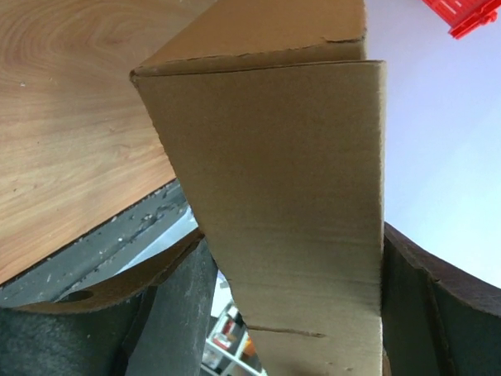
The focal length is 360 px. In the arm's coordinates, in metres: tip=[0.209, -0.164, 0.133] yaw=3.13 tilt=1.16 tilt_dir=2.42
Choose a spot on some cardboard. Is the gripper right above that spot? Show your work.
Cardboard: at (260, 87)
Going straight down, the gripper lands at: (34, 64)
Error right in the picture ≈ 0.026 m
Error up in the picture ≈ 0.073 m (as if seen from straight overhead; perspective puts the point's pixel below the landing spot)
Picture right, in the arm's axes = (cos(yaw), sin(yaw)) = (cos(3.13), sin(3.13)) = (-1.000, 0.012)
Picture up, in the arm's axes = (-sin(yaw), cos(yaw)) = (-0.012, -1.000)
Move = error right · picture right + error up · picture up = 0.026 · (-1.000, 0.012) + 0.073 · (-0.012, -1.000) = (-0.027, -0.073) m
Goal = tip + move = (0.209, -0.164) + (-0.027, -0.073) = (0.182, -0.237) m
Distance to move = √((-0.027)² + (-0.073)²) = 0.078 m
Lined up (within 0.02 m)? 0.078 ≥ 0.02, so no
